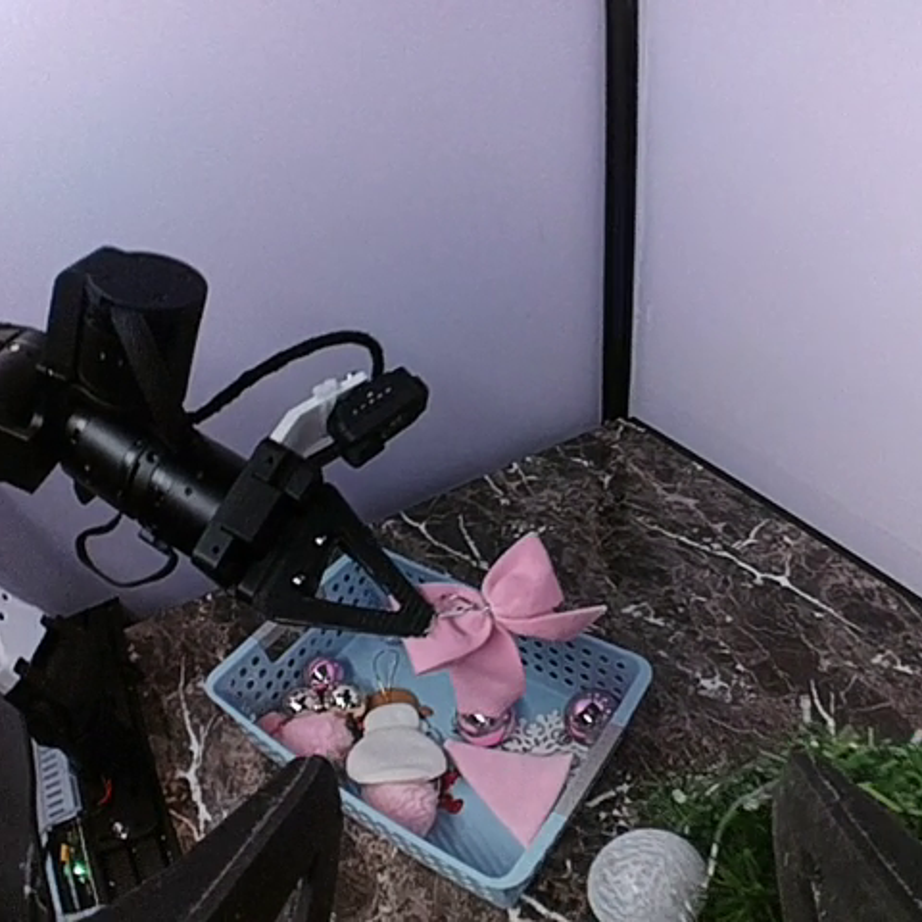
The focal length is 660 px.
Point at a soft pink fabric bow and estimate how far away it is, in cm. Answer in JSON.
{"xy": [471, 644], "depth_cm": 31.0}
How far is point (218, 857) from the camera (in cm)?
6.0
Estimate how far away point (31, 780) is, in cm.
42.1
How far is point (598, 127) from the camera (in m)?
0.749
